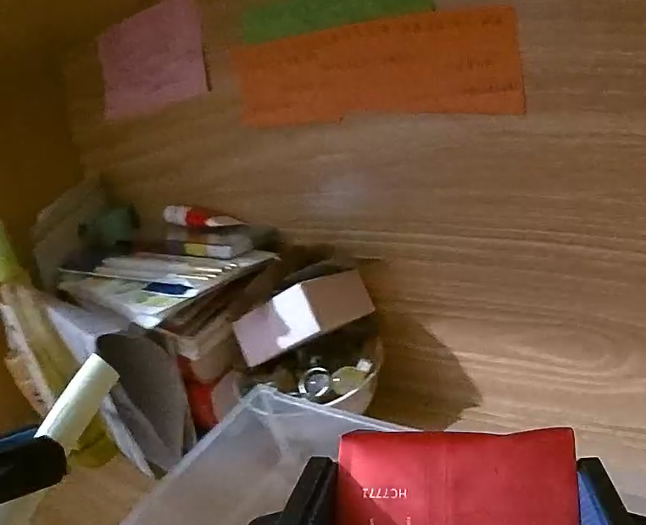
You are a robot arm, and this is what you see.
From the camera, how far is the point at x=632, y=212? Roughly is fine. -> The point at x=632, y=212 sits 252 mm from the camera.
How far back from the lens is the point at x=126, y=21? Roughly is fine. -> The point at x=126, y=21 has a depth from the camera of 417 mm.
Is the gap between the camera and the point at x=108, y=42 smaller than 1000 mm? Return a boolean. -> true
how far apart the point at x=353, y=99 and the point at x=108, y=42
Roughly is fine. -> The vector from the point at x=353, y=99 to the point at x=108, y=42 has a length of 276 mm.
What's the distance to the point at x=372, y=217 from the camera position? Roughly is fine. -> The distance between the lens and the point at x=372, y=217 is 357 mm.
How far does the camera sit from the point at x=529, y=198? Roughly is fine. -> From where the picture was taken, the point at x=529, y=198 is about 288 mm away.
